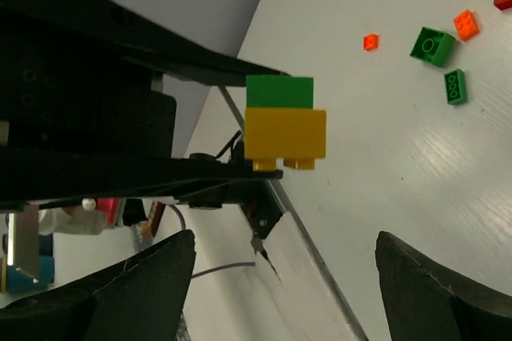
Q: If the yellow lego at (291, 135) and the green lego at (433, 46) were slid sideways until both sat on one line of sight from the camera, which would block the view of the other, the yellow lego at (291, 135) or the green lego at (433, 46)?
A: the yellow lego
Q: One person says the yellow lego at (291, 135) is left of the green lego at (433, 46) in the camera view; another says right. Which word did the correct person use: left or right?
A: left
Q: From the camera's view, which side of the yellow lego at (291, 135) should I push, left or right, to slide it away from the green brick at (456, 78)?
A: right
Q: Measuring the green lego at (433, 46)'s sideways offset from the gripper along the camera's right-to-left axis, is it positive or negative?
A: negative
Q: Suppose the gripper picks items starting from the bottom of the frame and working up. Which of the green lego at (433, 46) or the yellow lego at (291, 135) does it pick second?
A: the green lego
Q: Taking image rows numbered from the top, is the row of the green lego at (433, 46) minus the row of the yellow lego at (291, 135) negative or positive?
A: negative
